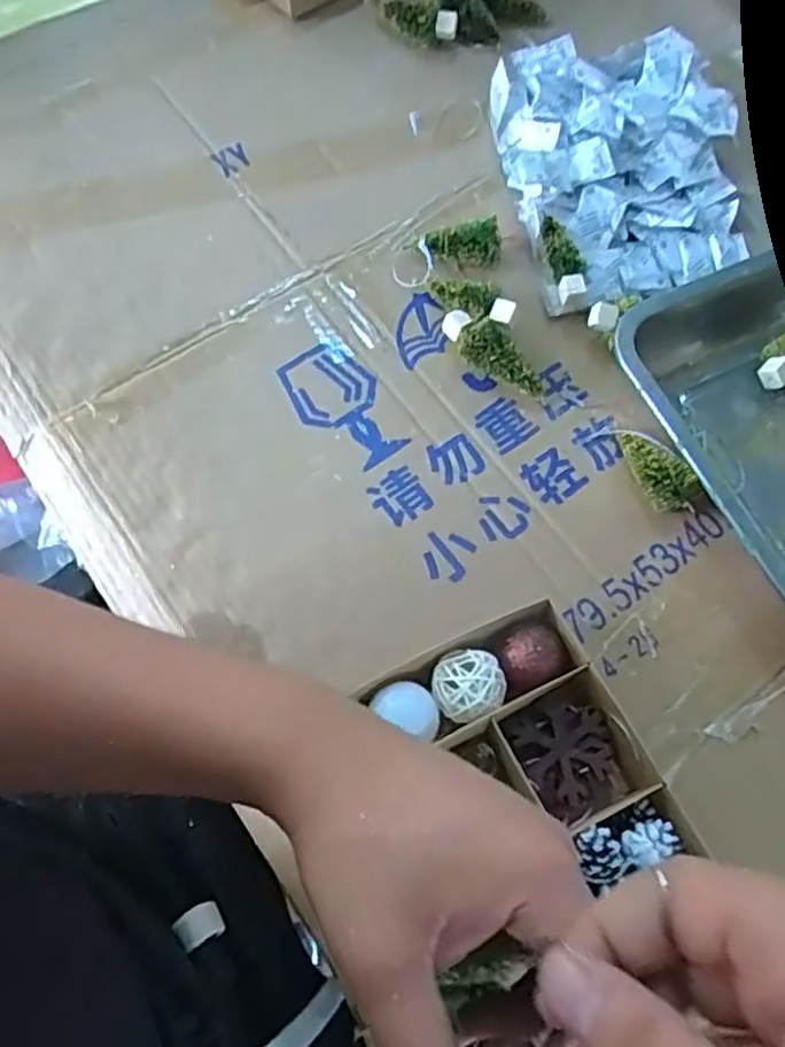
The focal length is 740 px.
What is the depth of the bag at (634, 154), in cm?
55.3
